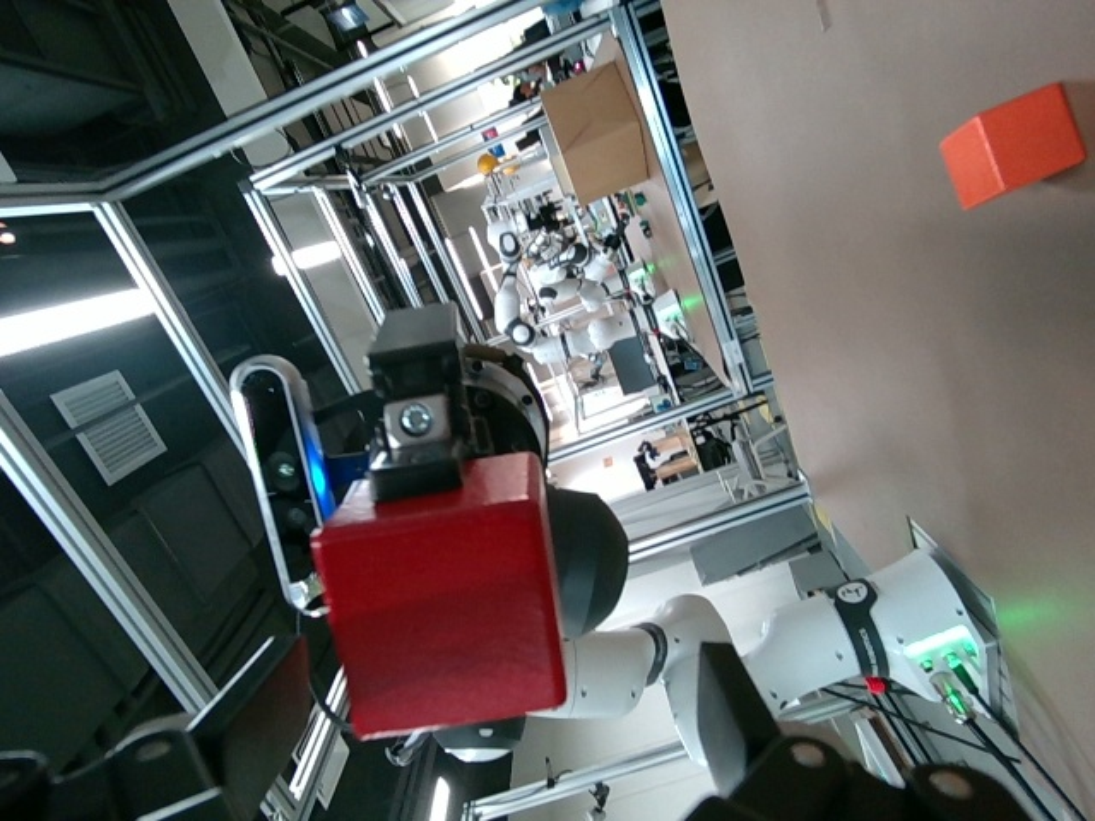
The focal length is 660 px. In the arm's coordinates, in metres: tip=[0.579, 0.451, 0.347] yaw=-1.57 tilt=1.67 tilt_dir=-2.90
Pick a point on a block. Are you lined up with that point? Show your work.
Block: pixel (437, 592)
Going straight down, the gripper lands at: (508, 654)
Gap right in the picture ≈ -0.023 m
Gap up in the picture ≈ -0.001 m
Picture right, in the arm's axes = (cos(yaw), sin(yaw)) = (cos(-1.57), sin(-1.57)) = (0.001, -1.000)
Picture up, in the arm's axes = (-sin(yaw), cos(yaw)) = (1.000, 0.001)
Move = gap right * picture right + gap up * picture up = -0.023 * (0.001, -1.000) + (-0.001) * (1.000, 0.001) = (-0.001, 0.023) m
Goal = tip + move = (0.579, 0.451) + (-0.001, 0.023) = (0.578, 0.474) m
Distance to move = sqrt((-0.001)^2 + 0.023^2) = 0.023 m
Lined up (within 0.02 m)? 0.023 >= 0.02, so no
